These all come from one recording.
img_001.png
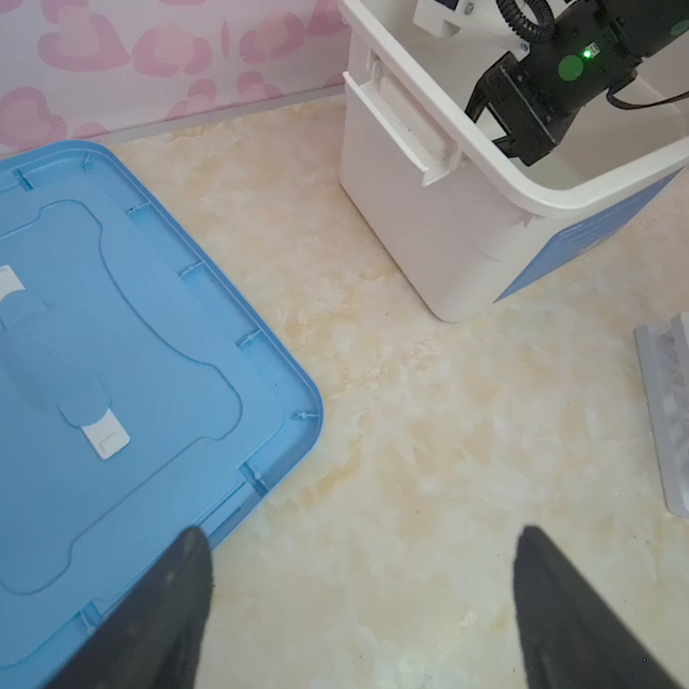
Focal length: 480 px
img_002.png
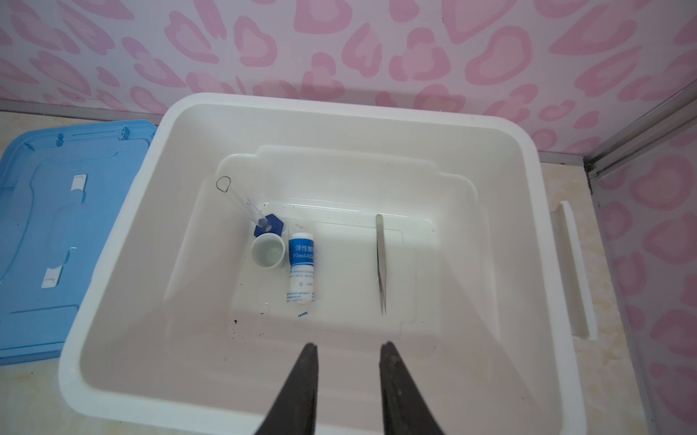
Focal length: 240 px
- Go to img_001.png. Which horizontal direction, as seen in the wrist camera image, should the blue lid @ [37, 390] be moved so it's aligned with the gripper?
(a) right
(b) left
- (a)
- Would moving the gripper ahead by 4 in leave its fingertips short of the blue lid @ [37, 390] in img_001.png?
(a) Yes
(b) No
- (a)
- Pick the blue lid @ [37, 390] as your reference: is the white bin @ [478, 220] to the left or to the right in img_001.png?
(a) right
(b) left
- (a)
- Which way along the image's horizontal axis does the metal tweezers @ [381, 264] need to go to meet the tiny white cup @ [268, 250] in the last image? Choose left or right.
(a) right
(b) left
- (b)
